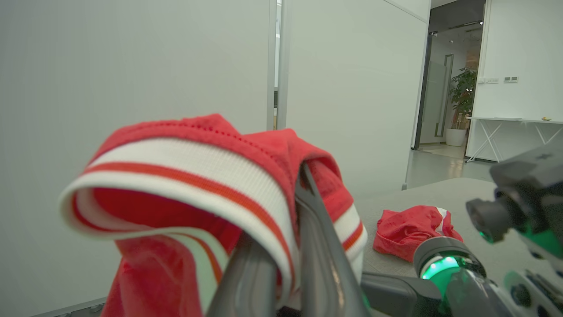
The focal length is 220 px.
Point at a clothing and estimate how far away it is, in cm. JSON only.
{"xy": [409, 227], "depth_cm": 45.1}
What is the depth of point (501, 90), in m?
2.847
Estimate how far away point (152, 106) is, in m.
0.619
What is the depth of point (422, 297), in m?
0.116
